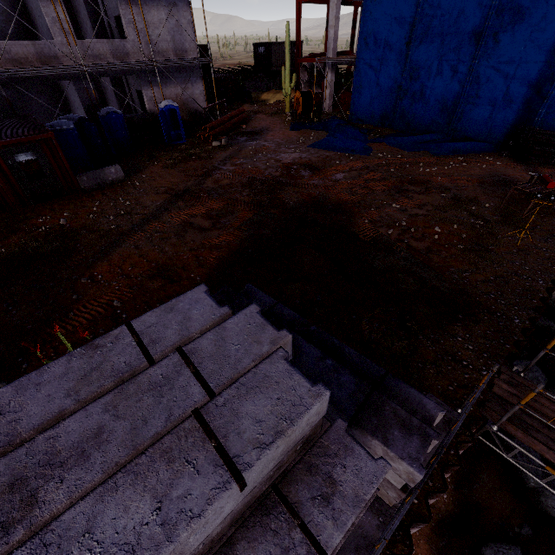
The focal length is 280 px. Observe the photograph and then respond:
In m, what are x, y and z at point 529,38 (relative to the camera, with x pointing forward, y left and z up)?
(13.64, -12.38, 11.74)

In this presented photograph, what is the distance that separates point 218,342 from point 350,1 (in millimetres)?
33577

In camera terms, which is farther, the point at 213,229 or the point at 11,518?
the point at 213,229

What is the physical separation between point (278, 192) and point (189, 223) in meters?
4.33

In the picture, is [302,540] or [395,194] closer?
[302,540]

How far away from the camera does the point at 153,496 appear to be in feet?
5.57

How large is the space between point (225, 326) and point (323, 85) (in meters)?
34.2

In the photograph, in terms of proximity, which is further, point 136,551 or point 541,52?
point 541,52

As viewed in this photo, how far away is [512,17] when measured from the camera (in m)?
13.7

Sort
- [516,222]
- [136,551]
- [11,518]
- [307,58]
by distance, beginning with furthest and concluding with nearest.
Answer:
[307,58] → [516,222] → [11,518] → [136,551]

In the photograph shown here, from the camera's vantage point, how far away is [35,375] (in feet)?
7.72

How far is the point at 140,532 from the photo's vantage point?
157 cm

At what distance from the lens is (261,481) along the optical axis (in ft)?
6.98

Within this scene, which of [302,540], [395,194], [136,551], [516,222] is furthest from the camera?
[395,194]

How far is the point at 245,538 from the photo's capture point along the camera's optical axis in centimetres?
210

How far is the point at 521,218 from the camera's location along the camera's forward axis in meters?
10.0

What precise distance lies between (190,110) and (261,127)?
5.63 metres

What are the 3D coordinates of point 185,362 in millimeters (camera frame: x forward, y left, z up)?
(2389, 795, -735)

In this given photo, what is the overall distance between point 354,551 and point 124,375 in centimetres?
379

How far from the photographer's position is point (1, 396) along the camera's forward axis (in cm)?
221

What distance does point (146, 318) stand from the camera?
281 cm

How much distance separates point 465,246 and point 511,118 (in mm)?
12412

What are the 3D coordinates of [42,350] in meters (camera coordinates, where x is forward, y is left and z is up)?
(6.20, 5.24, -1.64)
